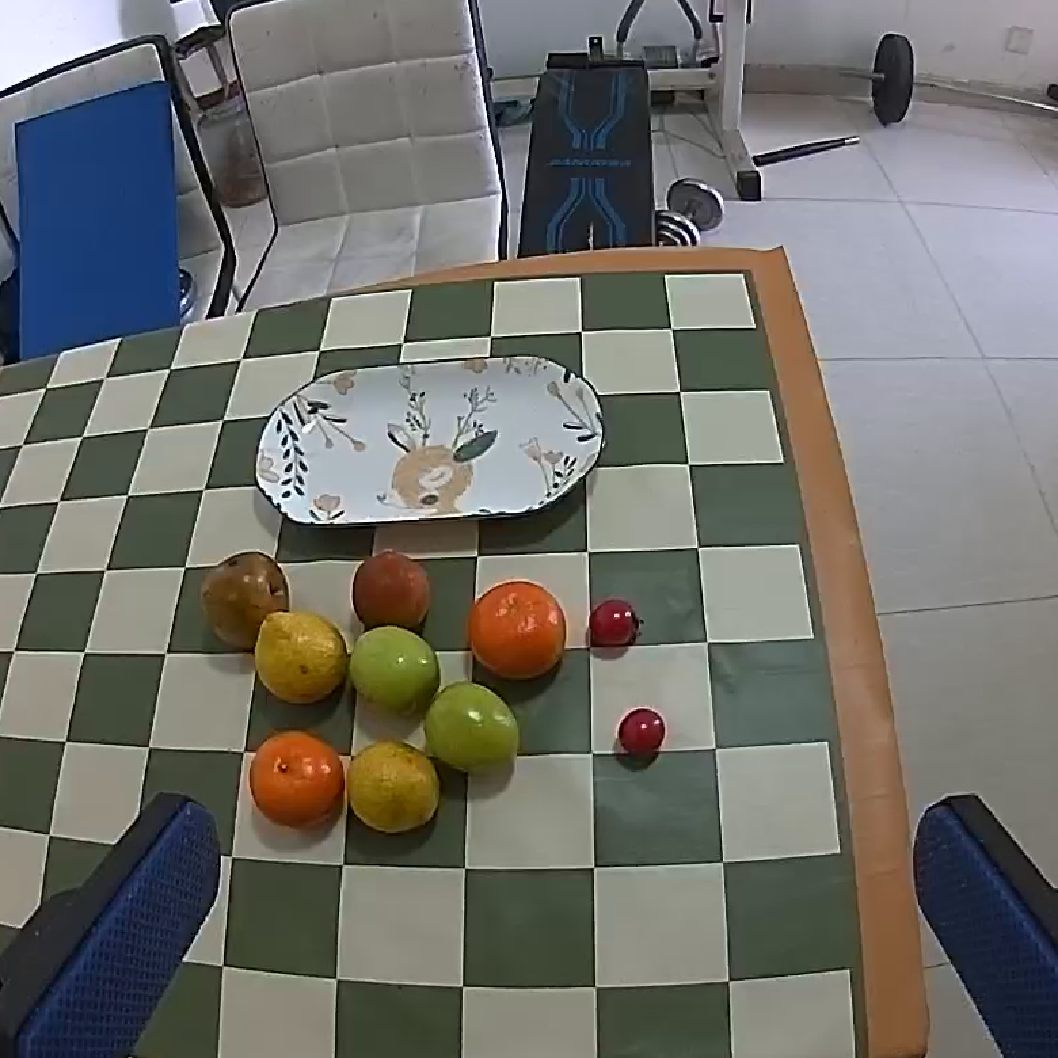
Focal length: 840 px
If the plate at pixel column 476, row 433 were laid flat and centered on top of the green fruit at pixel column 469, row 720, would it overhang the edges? yes
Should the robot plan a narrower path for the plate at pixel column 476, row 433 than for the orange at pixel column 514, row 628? no
